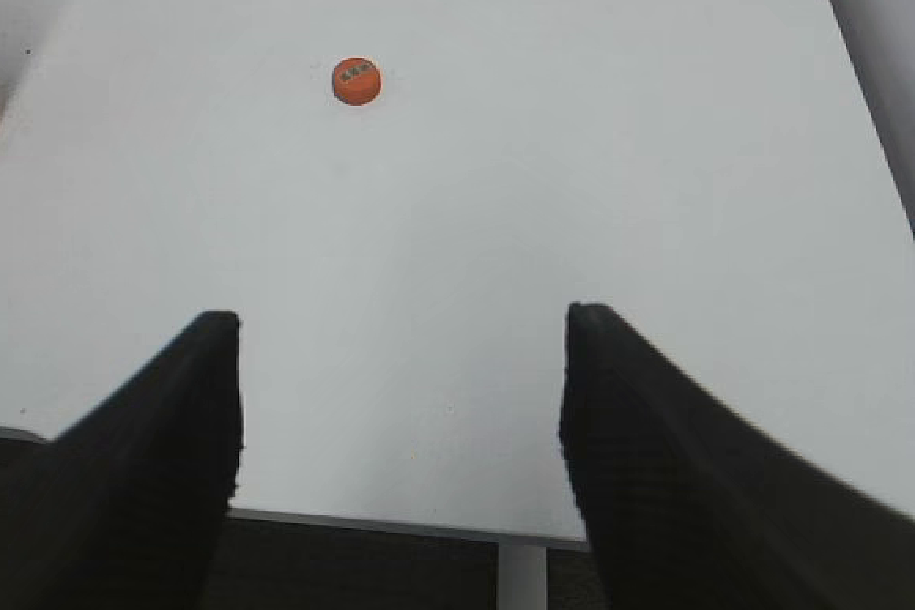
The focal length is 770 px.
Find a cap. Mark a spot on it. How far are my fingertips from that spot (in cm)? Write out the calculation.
Where the fingertips would meet: at (407, 365), depth: about 12.1 cm
Cap: at (356, 82), depth: about 45.9 cm
Ahead = object depth - fingertip depth = 45.9 - 12.1 = 33.8 cm
Right of the fingertips: about -3.3 cm
Down from the fingertips: about -9.7 cm
Total distance = sqrt(ahead^2 + right^2 + down^2) = sqrt(33.8^2 + (-3.3)^2 + (-9.7)^2) = 35.3 cm
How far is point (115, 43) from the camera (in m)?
0.493
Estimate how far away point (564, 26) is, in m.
0.517
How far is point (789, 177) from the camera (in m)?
0.449
